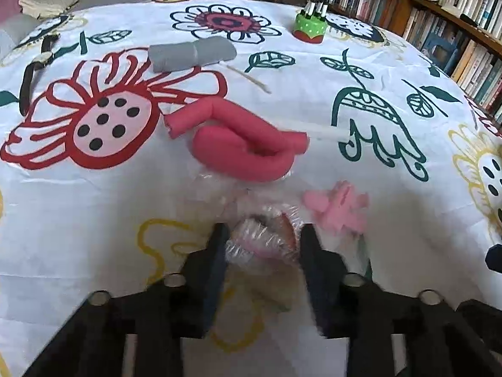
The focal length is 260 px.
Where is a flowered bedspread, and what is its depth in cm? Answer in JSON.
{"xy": [52, 246], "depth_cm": 10.2}
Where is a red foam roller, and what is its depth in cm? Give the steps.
Position in the image: (243, 145)
Edge pixels: (170, 114), (291, 166)
Apparent size = √((291 − 170)² + (166 − 114)²) = 132 px
Physical size ≈ 7.8 cm
Distance = focal length × physical size ÷ apparent size = 260 × 7.8 ÷ 132 = 15.4 cm
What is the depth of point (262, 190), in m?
0.155
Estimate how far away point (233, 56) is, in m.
0.244
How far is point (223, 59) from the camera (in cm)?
24.2
